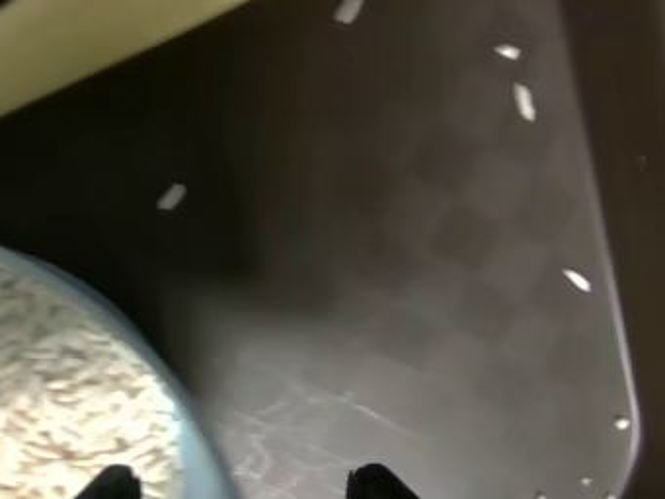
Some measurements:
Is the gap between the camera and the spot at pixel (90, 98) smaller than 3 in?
No

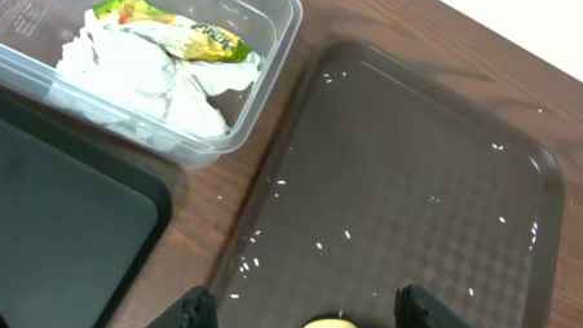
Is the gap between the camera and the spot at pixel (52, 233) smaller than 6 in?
No

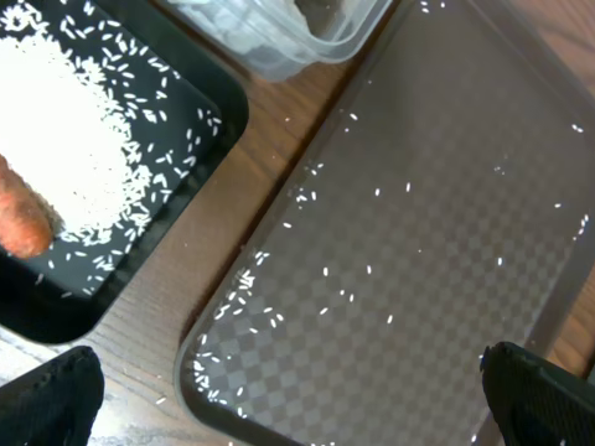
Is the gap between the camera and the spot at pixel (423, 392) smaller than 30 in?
Yes

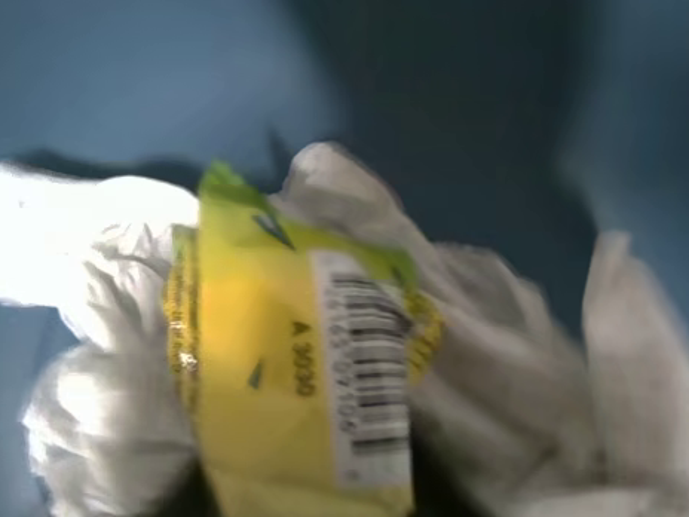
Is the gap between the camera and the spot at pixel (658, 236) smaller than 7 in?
Yes

